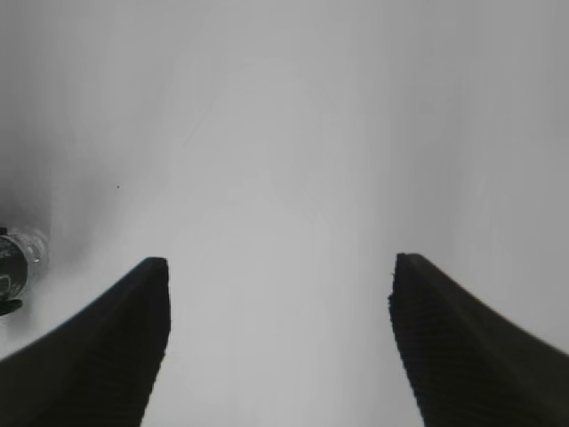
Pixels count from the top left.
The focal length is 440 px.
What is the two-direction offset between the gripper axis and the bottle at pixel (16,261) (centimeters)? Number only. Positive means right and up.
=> -21.4, -12.4
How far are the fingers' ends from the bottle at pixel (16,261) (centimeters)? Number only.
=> 32.5
